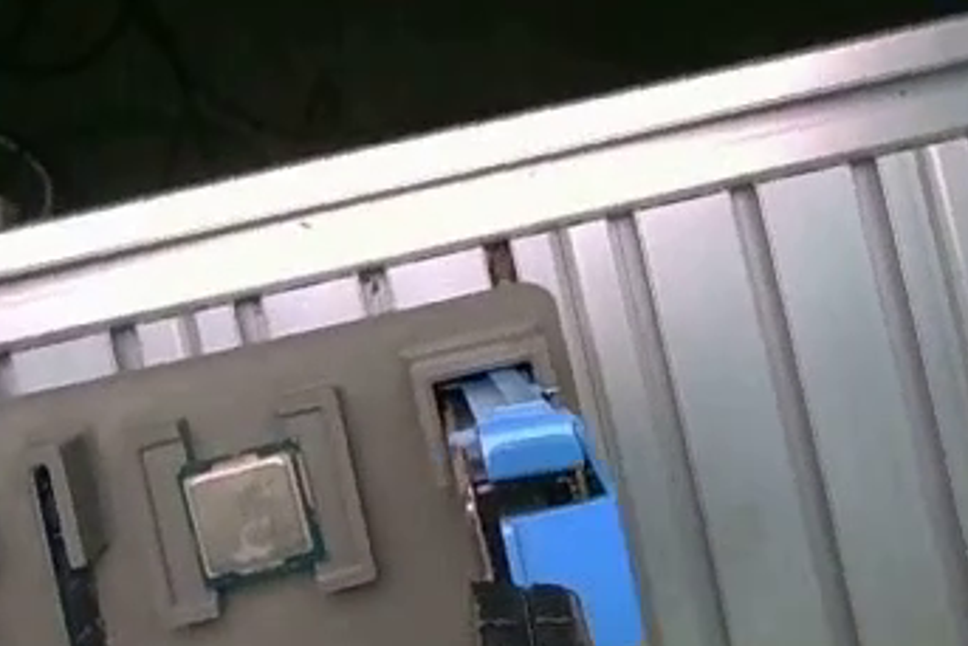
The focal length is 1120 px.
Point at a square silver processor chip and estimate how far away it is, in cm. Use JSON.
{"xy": [249, 512], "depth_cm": 32.5}
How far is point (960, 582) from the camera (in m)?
0.35
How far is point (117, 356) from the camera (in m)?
0.35
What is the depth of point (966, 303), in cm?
35.4
